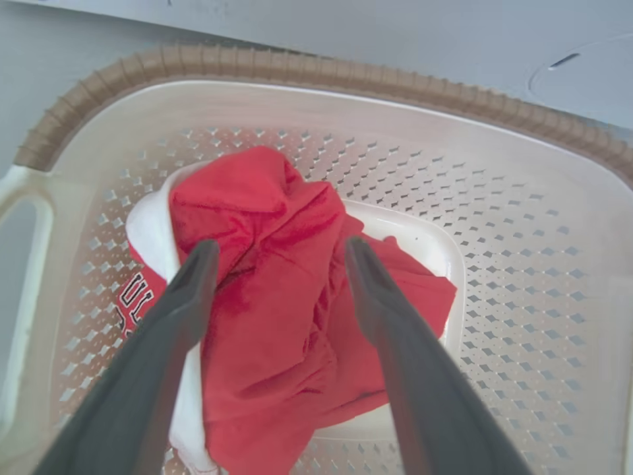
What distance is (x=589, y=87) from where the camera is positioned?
23.1cm

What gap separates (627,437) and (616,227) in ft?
0.355

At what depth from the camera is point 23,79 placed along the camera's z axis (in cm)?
27.7

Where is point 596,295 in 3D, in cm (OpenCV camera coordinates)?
(16.1, 3.4, 19.2)

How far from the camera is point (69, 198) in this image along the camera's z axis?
0.129 metres

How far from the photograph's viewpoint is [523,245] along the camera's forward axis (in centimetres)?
22.6

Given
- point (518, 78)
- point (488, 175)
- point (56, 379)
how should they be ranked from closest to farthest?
1. point (56, 379)
2. point (488, 175)
3. point (518, 78)

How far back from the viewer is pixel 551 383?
21.2 centimetres

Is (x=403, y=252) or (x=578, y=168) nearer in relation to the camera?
(x=578, y=168)

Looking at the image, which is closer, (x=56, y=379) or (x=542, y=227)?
(x=56, y=379)

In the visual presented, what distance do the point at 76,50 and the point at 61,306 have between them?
0.278 meters

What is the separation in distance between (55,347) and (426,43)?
0.274m

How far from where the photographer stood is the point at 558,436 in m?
0.199

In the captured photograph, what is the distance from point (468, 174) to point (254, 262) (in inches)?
5.14

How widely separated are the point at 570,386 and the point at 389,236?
151mm

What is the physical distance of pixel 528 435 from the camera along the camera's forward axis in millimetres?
216

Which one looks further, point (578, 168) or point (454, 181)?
point (454, 181)

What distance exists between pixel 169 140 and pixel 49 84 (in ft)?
0.798

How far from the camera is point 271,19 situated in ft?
0.693

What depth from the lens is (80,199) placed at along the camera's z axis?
13.6 cm

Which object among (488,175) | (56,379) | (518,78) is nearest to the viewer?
(56,379)

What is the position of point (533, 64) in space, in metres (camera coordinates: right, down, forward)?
(0.145, -0.116, 0.218)

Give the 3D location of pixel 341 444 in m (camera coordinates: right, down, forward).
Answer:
(0.021, 0.169, 0.267)
